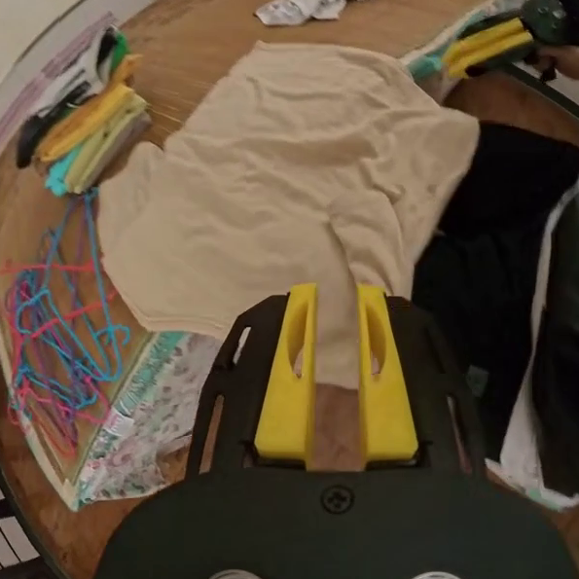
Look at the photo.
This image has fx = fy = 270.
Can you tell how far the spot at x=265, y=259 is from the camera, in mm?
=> 359 millimeters
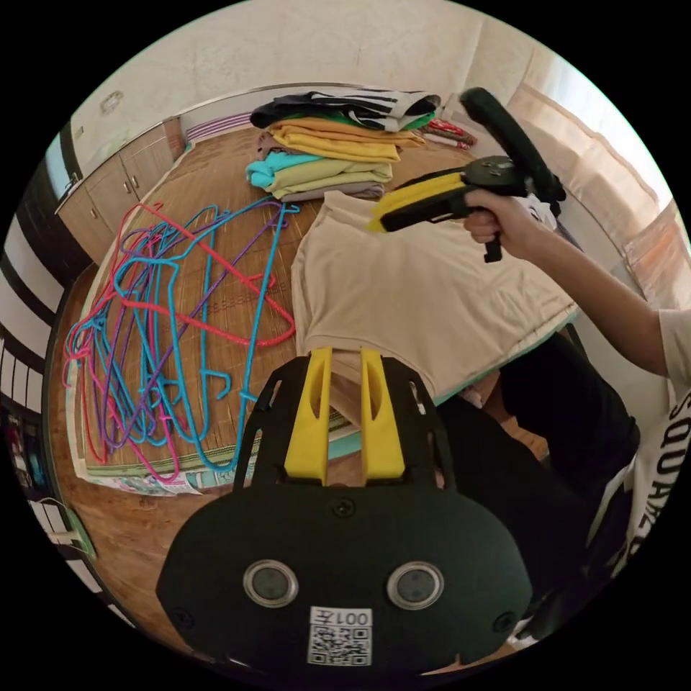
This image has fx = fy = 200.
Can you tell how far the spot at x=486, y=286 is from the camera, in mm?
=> 258 millimeters
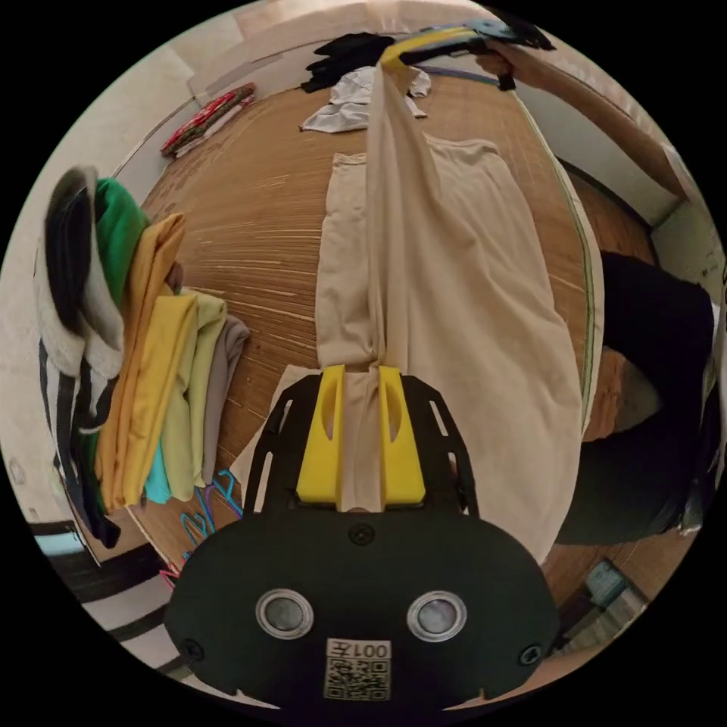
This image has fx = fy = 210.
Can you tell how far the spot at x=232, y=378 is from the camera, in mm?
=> 243 millimeters
